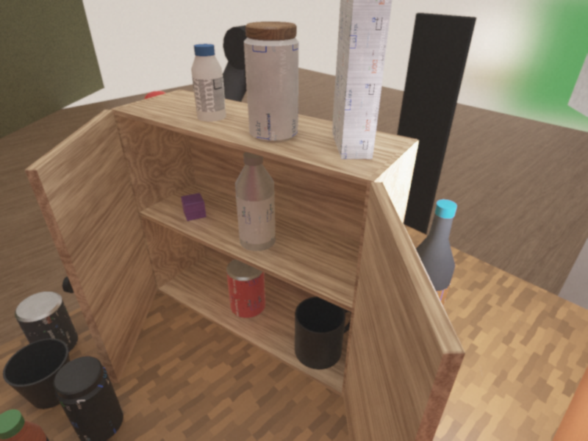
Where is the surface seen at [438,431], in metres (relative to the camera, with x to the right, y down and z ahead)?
(0.228, 0.334, 0.615)

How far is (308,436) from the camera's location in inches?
23.88

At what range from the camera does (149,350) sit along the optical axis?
2.436ft

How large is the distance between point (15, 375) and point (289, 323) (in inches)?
18.59

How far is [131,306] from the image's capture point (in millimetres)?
733

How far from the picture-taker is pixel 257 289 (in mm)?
766

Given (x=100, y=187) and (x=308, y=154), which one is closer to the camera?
(x=308, y=154)

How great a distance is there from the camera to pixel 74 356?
73.0cm

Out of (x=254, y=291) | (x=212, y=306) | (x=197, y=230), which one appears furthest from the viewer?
(x=212, y=306)

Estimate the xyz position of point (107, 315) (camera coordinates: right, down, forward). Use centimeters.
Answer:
(-30.6, 15.6, 63.8)

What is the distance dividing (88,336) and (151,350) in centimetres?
14.0

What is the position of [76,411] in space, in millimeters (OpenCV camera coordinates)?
(-304, 266, 541)

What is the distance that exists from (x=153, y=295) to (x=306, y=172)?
1.478 feet

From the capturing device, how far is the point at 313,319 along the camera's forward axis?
751 millimetres

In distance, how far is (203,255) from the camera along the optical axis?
970 mm

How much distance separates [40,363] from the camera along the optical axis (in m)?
0.669

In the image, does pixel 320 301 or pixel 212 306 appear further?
pixel 212 306

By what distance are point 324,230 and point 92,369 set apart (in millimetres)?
426

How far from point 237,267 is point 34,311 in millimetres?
356

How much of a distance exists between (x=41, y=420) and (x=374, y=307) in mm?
580

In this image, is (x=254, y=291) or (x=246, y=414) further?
(x=254, y=291)

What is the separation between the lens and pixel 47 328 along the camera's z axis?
2.237ft

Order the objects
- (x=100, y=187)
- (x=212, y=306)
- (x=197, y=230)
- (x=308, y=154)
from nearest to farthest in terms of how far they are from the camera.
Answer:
(x=308, y=154)
(x=100, y=187)
(x=197, y=230)
(x=212, y=306)
